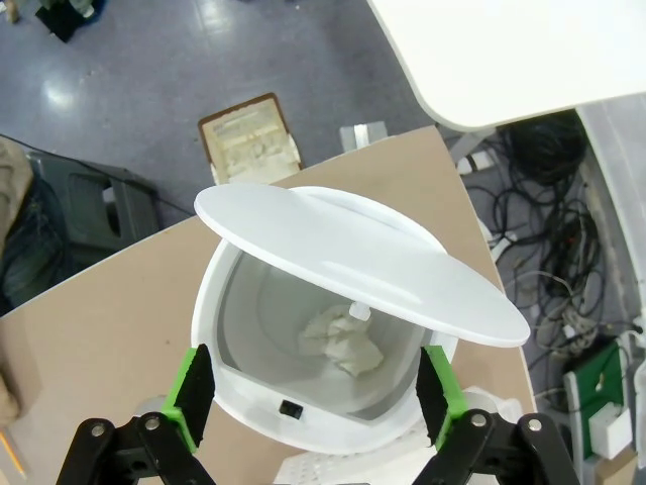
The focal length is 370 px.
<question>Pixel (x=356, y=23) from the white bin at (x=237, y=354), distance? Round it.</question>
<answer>The distance separating pixel (x=356, y=23) and the white bin at (x=237, y=354) is roughly 140 cm.</answer>
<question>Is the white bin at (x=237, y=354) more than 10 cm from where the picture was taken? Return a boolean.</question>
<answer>true</answer>
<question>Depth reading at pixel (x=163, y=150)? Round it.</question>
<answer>Seen from the camera, pixel (x=163, y=150) lies at a depth of 121 cm.</answer>
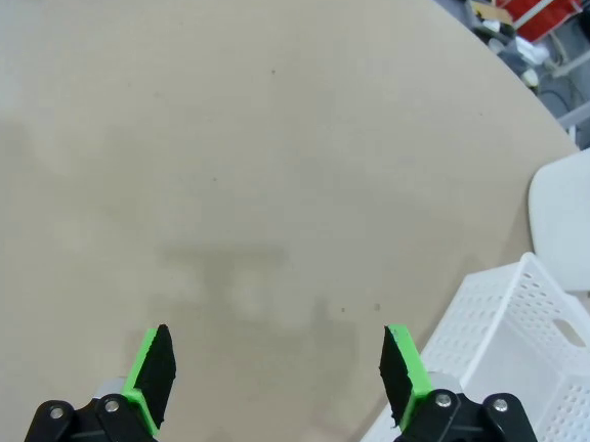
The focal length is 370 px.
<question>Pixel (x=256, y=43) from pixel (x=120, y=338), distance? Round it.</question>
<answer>The distance separating pixel (x=256, y=43) and pixel (x=120, y=338) is roughly 24 cm.</answer>
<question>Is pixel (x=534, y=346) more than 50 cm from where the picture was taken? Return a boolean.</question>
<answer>false</answer>
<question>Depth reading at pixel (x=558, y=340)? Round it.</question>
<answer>Seen from the camera, pixel (x=558, y=340) lies at a depth of 25 cm.</answer>
